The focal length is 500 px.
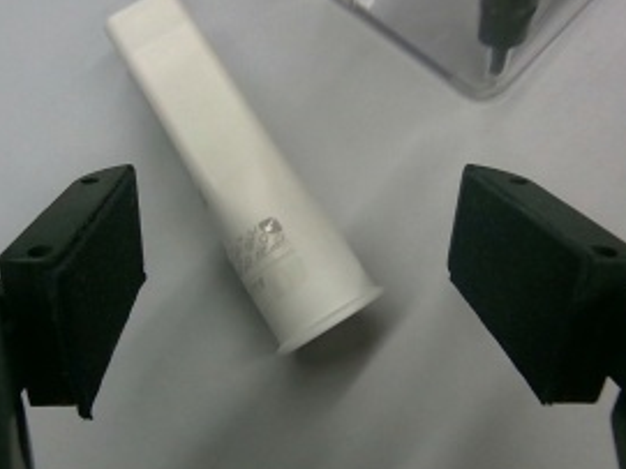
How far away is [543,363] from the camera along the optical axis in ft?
0.265

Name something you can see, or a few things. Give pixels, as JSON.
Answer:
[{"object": "clear organizer", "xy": [467, 15]}]

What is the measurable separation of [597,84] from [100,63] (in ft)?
0.446

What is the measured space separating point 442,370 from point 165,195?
82 mm

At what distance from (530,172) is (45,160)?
128 millimetres

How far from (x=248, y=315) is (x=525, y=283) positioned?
0.065 metres

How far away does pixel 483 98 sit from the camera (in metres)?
0.138

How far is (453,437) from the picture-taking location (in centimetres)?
12.1

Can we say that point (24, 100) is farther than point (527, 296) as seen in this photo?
Yes

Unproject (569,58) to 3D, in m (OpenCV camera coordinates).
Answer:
(0.069, -0.048, 0.142)

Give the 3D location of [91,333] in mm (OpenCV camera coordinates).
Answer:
(-35, 15, 75)

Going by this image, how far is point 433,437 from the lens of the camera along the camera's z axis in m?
0.120

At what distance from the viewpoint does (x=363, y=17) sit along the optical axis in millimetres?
141

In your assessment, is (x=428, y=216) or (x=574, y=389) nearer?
(x=574, y=389)

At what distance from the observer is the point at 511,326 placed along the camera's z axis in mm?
89

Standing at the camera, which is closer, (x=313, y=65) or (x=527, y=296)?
(x=527, y=296)

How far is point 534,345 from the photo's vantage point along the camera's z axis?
0.272 ft

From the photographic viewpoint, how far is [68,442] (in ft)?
0.380
